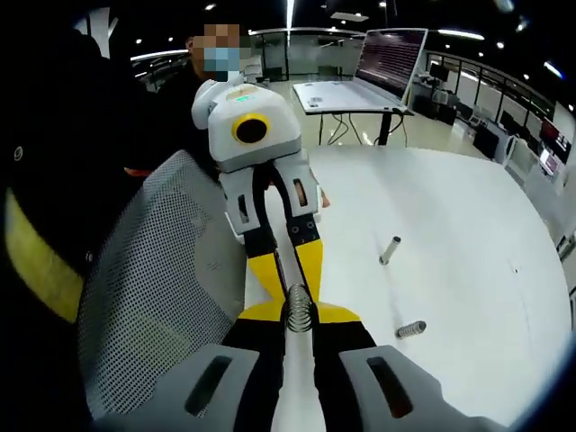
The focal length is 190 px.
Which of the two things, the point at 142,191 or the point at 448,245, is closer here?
the point at 142,191

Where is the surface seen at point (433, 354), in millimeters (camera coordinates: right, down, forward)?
(190, 185, 160)

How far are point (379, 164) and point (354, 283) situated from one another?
334 mm

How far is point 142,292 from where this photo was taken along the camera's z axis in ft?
0.44

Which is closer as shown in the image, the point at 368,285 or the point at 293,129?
the point at 293,129

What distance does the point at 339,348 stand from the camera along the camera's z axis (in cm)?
6.2

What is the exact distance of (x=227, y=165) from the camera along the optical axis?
156mm

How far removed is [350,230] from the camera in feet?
1.02

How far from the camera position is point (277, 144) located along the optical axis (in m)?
0.15

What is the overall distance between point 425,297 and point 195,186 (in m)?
0.37

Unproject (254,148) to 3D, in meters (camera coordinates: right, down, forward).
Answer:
(-0.034, -0.059, 0.147)

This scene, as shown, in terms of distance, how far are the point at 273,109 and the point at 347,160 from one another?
1.234ft

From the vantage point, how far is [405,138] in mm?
2294

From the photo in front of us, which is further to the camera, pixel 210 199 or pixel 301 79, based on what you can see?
pixel 301 79

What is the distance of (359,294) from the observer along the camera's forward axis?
238 millimetres

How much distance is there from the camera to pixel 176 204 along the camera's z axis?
8.12 inches

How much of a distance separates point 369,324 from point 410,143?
278.2cm
